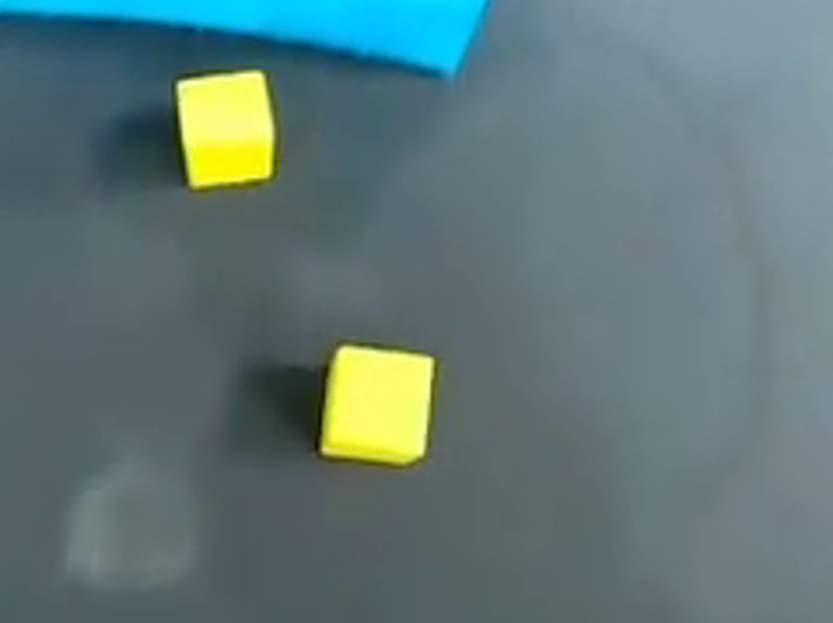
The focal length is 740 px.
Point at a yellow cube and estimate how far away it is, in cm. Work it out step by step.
Position in the image: (376, 386)
Edges: (371, 459), (385, 351)
Span in pixels = √((385 − 371)² + (459 − 351)²) = 109 px
Physical span ≈ 3.4 cm
Distance = focal length × physical span / span in pixels = 740 × 3.4 / 109 = 23.1 cm
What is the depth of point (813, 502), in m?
0.26
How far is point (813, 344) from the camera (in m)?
0.28
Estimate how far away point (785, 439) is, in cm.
26.5
